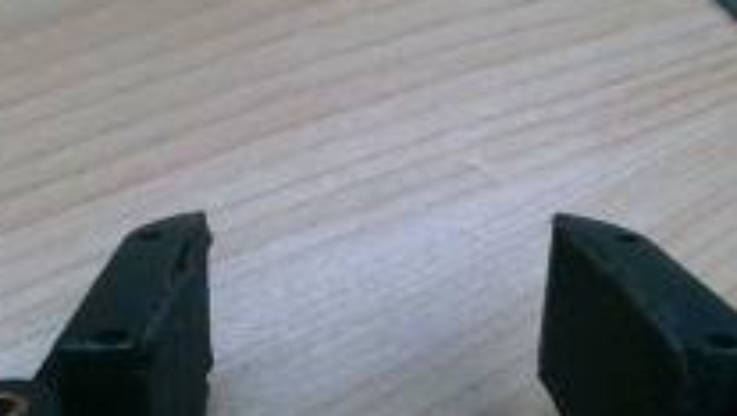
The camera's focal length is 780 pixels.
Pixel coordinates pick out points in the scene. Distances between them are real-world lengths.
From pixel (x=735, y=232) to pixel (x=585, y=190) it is 3 cm.
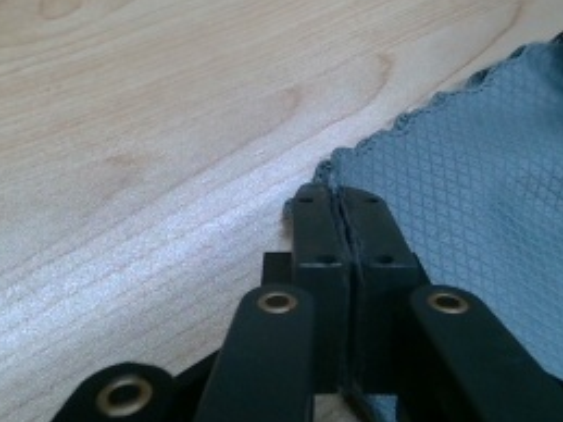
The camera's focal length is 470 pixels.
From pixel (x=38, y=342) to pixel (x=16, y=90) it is 6 cm.
